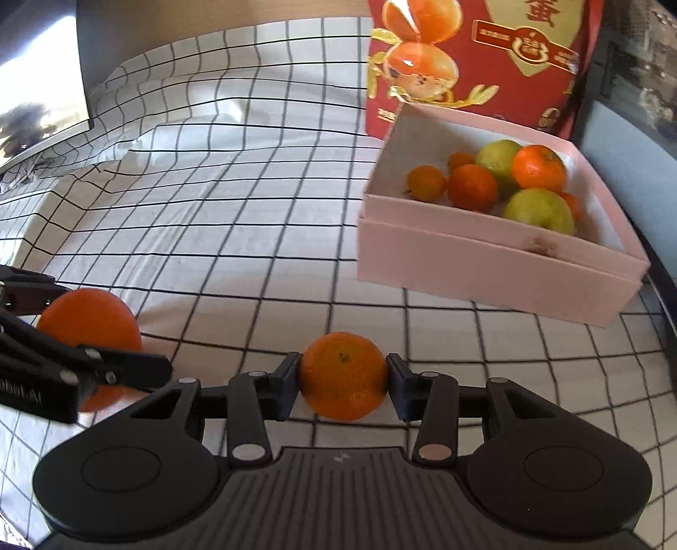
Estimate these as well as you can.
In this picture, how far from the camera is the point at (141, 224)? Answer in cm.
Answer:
26.9 cm
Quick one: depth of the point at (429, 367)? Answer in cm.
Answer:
17.0 cm
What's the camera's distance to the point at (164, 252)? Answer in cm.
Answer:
23.9 cm
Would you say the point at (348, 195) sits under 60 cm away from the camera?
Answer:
yes
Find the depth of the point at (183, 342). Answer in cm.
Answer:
18.2 cm
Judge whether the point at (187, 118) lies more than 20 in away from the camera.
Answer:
no
